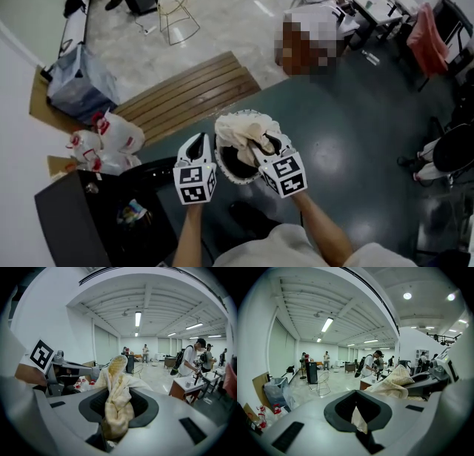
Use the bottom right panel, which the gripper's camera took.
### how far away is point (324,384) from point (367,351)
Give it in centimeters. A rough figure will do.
520 centimeters.

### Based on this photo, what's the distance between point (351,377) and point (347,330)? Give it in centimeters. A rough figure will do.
305 centimeters.

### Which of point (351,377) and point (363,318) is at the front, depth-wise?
Point (363,318).

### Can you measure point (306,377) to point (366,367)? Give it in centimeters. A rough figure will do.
371 centimeters.

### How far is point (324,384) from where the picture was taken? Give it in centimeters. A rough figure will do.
248 centimeters.

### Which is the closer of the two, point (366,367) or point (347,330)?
Point (366,367).

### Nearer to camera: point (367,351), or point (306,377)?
Point (306,377).

